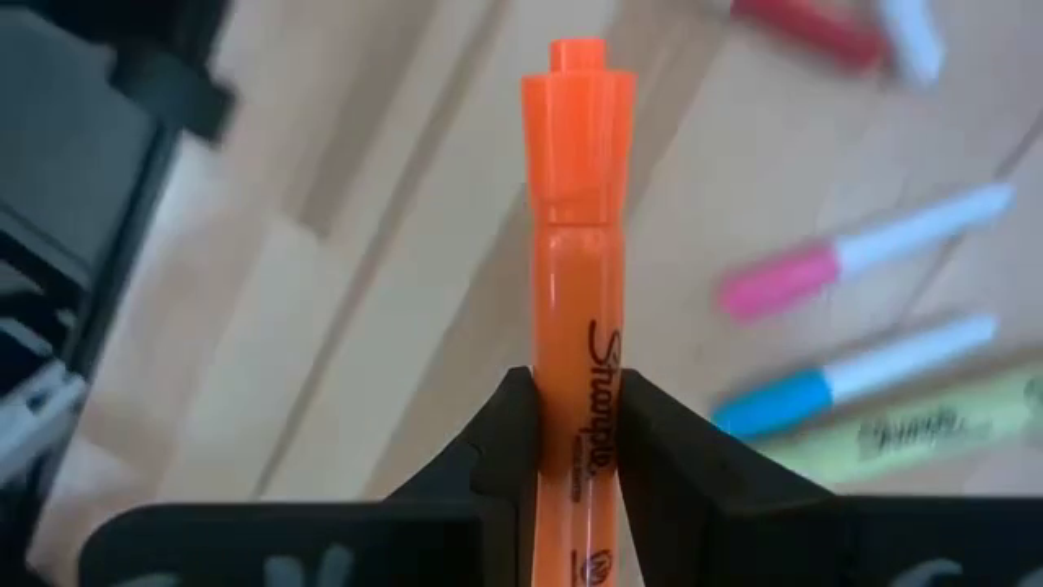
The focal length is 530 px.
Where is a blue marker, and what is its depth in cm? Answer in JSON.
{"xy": [776, 406], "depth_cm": 16.8}
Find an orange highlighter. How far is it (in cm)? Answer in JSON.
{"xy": [577, 98], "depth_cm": 7.7}
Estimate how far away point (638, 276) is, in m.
0.182
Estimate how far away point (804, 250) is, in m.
0.169
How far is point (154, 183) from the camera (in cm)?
21.9
